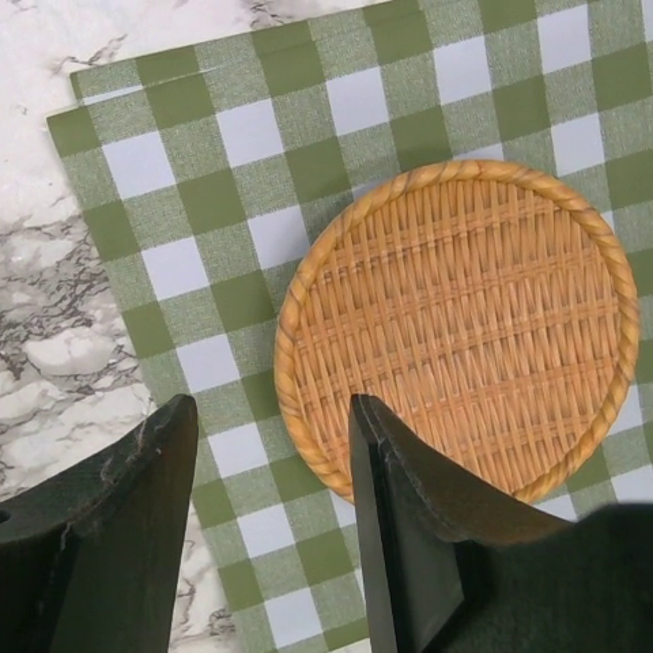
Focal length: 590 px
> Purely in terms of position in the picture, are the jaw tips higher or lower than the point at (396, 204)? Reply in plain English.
In the picture, the jaw tips appear lower than the point at (396, 204).
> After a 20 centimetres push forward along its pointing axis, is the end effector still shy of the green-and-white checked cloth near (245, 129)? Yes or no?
no
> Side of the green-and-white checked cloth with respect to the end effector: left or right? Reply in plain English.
Left, judging by the image.
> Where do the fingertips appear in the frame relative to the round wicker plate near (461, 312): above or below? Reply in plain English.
The fingertips appear below the round wicker plate near (461, 312) in the frame.
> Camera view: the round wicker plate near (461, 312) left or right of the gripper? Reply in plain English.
Right for the round wicker plate.
